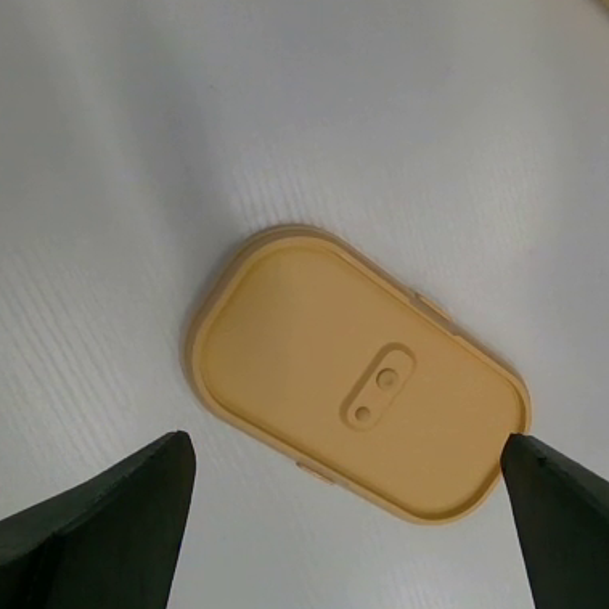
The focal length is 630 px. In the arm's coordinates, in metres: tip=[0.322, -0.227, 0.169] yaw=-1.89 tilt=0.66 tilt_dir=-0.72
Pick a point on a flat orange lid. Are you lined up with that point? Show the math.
Flat orange lid: at (355, 373)
Spot straight below the gripper: (259, 326)
Offset right in the picture ≈ 0.047 m
Offset up in the picture ≈ -0.024 m
Picture right, in the arm's axes = (cos(yaw), sin(yaw)) = (cos(-1.89), sin(-1.89)) = (-0.314, -0.949)
Picture up, in the arm's axes = (-sin(yaw), cos(yaw)) = (0.949, -0.314)
Move = offset right · picture right + offset up · picture up = 0.047 · (-0.314, -0.949) + (-0.024) · (0.949, -0.314) = (-0.038, -0.037) m
New position = tip + move = (0.322, -0.227) + (-0.038, -0.037) = (0.284, -0.264) m
Distance to move = √((-0.038)² + (-0.037)²) = 0.053 m
Lined up (within 0.02 m)? 0.053 ≥ 0.02, so no
